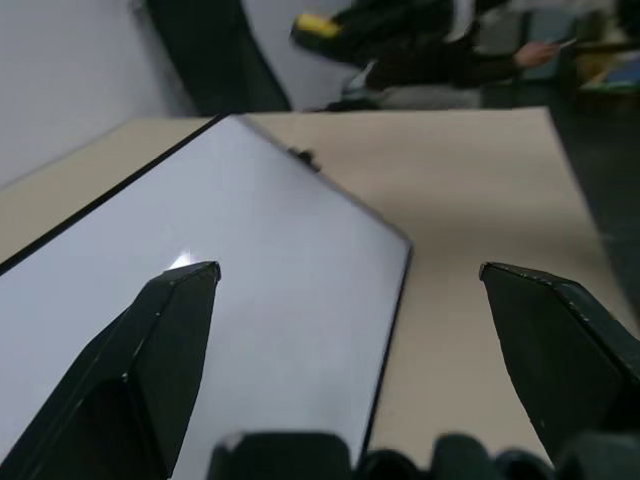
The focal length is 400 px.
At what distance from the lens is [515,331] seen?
8.7 cm

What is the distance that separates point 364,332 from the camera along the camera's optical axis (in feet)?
0.928

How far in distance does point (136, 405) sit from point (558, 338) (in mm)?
73

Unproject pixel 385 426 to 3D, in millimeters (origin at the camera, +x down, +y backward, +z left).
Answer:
(113, -239, -40)

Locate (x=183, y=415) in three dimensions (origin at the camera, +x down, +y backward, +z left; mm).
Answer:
(34, -76, 26)

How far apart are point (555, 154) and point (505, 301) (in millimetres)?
510

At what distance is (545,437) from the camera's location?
0.075 m

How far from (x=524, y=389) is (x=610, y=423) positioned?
0.070 ft

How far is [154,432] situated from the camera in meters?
0.064

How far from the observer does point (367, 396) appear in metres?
0.254

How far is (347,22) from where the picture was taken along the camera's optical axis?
0.797ft

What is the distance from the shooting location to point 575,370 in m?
0.068

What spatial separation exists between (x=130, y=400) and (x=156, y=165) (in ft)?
0.791

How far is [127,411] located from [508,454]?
0.188ft

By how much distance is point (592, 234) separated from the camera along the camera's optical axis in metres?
0.366

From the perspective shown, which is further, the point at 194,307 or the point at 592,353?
the point at 194,307

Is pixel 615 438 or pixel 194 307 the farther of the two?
pixel 194 307

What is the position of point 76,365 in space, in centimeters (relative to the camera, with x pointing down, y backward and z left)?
(1.9, -6.0, 3.7)

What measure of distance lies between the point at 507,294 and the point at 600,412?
0.032 metres

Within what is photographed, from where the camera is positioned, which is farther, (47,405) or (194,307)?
(194,307)

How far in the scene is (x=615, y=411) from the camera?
0.198 ft
